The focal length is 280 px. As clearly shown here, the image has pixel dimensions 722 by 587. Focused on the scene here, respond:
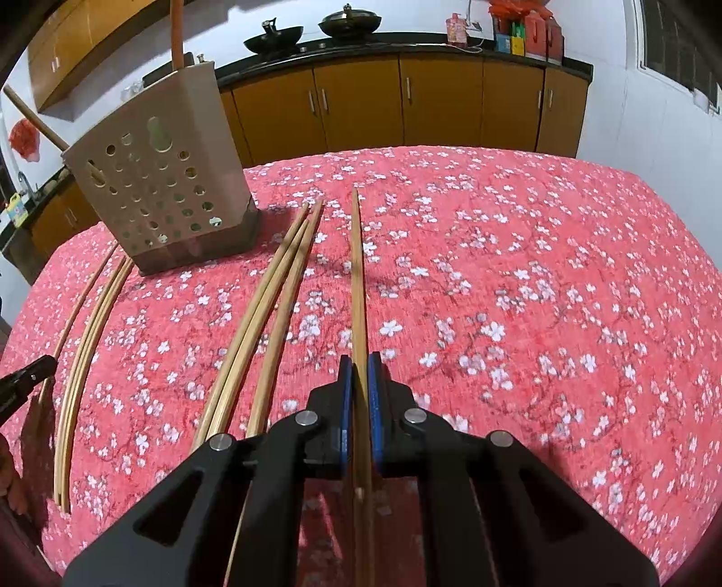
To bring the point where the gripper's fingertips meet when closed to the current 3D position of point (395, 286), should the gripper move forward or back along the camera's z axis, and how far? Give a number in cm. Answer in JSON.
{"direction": "forward", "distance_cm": 3.1}

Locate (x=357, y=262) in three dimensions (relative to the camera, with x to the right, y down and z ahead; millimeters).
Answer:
(-2, -20, 175)

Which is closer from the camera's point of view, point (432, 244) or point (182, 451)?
point (182, 451)

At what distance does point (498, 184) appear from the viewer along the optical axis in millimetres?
231

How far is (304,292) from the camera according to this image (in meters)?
0.16

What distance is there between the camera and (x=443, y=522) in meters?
0.04

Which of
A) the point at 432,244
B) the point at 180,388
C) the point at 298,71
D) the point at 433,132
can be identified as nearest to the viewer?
the point at 180,388

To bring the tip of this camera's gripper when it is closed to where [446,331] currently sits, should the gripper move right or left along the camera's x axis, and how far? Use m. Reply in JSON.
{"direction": "right", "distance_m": 0.043}

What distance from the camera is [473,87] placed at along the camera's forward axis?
96.7cm

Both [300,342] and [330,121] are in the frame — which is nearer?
[300,342]

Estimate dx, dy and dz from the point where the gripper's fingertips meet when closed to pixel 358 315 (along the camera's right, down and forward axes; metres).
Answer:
(-0.002, -0.025, 0.016)

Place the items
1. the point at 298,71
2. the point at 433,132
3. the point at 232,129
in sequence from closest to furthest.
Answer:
the point at 298,71, the point at 232,129, the point at 433,132

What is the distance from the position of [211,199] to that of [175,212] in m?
0.03

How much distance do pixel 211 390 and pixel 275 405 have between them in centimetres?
3.8

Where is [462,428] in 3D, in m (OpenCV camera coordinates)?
(0.044, 0.058, 0.104)

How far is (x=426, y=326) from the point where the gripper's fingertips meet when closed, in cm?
4.0

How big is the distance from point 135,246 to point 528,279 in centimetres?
29.9

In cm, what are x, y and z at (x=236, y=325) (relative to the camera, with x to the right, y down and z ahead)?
(-7.3, 1.9, 15.3)

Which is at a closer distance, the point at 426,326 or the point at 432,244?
the point at 426,326

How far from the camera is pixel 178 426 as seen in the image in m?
0.11

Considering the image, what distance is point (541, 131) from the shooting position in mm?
1112

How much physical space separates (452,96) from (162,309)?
1.38 metres

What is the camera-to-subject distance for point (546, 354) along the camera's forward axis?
11.9 centimetres

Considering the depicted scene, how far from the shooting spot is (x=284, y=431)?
0.226ft

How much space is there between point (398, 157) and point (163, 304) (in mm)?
268

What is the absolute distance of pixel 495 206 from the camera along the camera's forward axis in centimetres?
20.7

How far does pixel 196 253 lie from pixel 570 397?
26.4 centimetres
